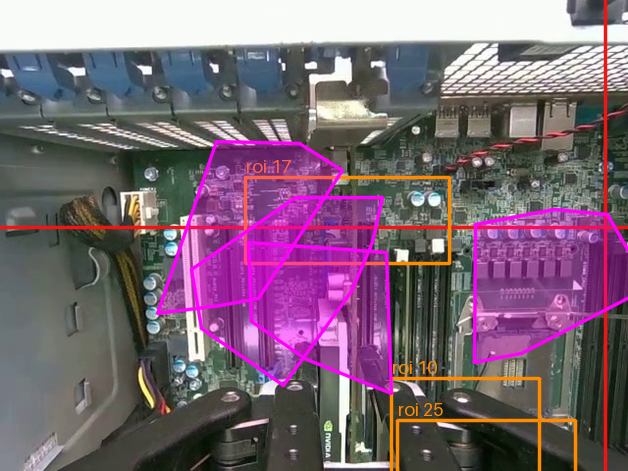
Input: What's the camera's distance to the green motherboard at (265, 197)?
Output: ~231 millimeters
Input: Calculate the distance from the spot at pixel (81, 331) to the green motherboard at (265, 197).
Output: ~118 millimeters
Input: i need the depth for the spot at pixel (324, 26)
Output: ~77 millimeters
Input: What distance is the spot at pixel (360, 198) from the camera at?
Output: ~232 millimeters
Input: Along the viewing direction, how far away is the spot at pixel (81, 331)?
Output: ~186 millimeters
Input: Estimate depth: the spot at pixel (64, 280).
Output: ~173 millimeters
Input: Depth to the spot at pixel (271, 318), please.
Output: ~240 millimeters
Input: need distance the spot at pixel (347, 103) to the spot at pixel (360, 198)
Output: ~115 millimeters
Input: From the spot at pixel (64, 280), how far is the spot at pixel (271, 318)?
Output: ~113 millimeters
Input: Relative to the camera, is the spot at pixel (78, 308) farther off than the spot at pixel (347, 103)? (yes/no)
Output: Yes
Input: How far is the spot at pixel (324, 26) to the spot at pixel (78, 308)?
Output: ~172 millimeters
